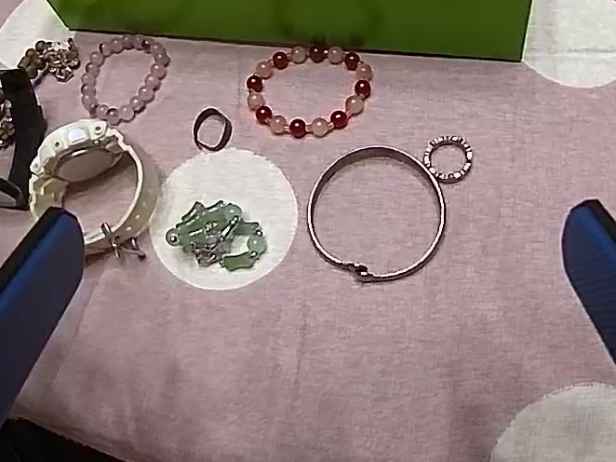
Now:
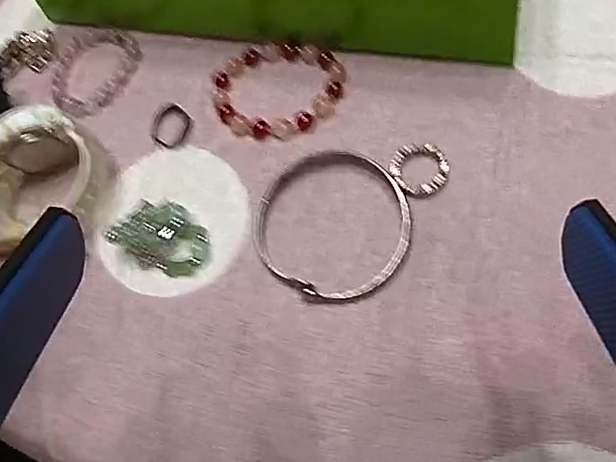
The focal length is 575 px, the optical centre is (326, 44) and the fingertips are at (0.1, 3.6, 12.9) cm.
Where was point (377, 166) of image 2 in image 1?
[411, 157]
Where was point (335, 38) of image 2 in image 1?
[357, 40]
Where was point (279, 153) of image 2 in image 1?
[317, 149]
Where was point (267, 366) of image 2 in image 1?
[330, 343]
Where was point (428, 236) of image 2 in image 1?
[459, 217]
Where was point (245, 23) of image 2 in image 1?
[267, 27]
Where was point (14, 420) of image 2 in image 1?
[94, 420]
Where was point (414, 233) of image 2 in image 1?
[447, 215]
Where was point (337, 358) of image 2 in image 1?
[392, 330]
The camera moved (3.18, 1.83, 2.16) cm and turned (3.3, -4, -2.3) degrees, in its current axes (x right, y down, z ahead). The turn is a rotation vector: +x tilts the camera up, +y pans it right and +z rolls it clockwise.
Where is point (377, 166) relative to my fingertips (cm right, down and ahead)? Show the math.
Same point in image 1: (411, 157)
Lens distortion: small
Without the rotation = (411, 157) rotated by (-3.3, 4, 2.3) degrees = (449, 198)
Shift in x = 449 - 377 = 72 px
Pixels from centre = 449 - 326 = 123 px
Depth = (focal length * move right - pixels from centre * move ahead) / shift = (575 * 3.18 - 123 * 2.16) / 72 = (1828.5 - 265.68) / 72 = 1562.82 / 72 = 21.7 cm
Right of the camera = (x - centre x) * depth / focal length = (377 - 326) * 21.7 / 575 = 1.9 cm
Down from the camera = (y - centre y) * depth / focal length = (166 - 44) * 21.7 / 575 = 4.6 cm
From the fingertips = (right, down, depth) - fingertips = (1.9, 4.6, 21.7) - (0.1, 3.6, 12.9) = (1.8, 1.0, 8.8) cm
If I closed now, would that point be between the fingertips? no
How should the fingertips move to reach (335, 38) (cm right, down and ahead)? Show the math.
Same point in image 1: (357, 40)
Lens distortion: small
Without the rotation = (357, 40) rotated by (-3.3, 4, 2.3) degrees = (397, 75)
Shift in x = 397 - 335 = 62 px
Pixels from centre = 397 - 326 = 71 px
Depth = (focal length * move right - pixels from centre * move ahead) / shift = (575 * 3.18 - 71 * 2.16) / 62 = (1828.5 - 153.36) / 62 = 1675.14 / 62 = 27.0 cm
Right of the camera = (x - centre x) * depth / focal length = (335 - 326) * 27.0 / 575 = 0.4 cm
Down from the camera = (y - centre y) * depth / focal length = (38 - 44) * 27.0 / 575 = -0.3 cm
From the fingertips = (right, down, depth) - fingertips = (0.4, -0.3, 27.0) - (0.1, 3.6, 12.9) = (0.3, -3.9, 14.1) cm
If I closed now, would that point be between the fingertips? no
